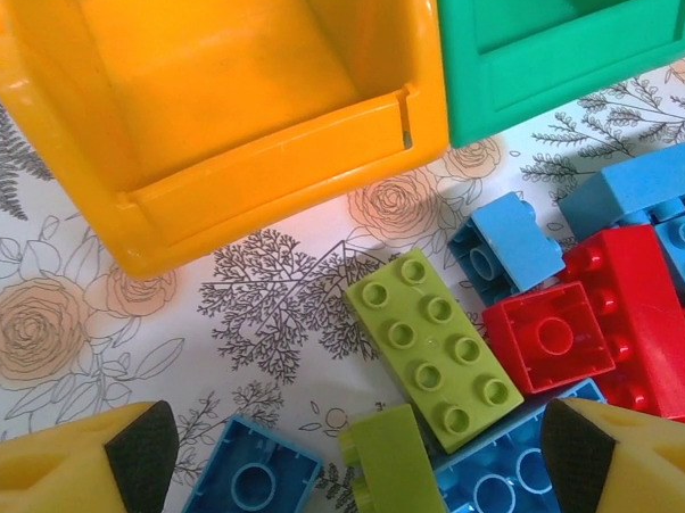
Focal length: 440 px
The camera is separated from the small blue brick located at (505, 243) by 14.8 centimeters.
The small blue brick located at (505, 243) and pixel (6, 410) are 18.3 centimeters apart.
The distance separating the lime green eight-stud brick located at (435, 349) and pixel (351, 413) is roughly 4.0 centimeters.
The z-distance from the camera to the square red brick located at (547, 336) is 15.1 centimeters.
